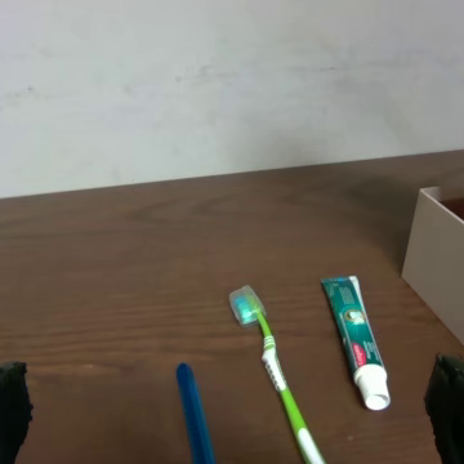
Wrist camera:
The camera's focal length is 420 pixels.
Query: how much further forward from the gripper tips to the small toothpaste tube at pixel [340, 288]
(in centimeters) A rough figure will do.
Result: That'd be 24 centimeters.
Query: Is 16 centimeters more than the distance from the fingertips to the green toothbrush?
Result: no
Query: How far left or right should I steer the arm to line up with the small toothpaste tube at pixel [340, 288], in centimeters? A rough figure will do.
Result: For the small toothpaste tube at pixel [340, 288]: 11 centimeters right.
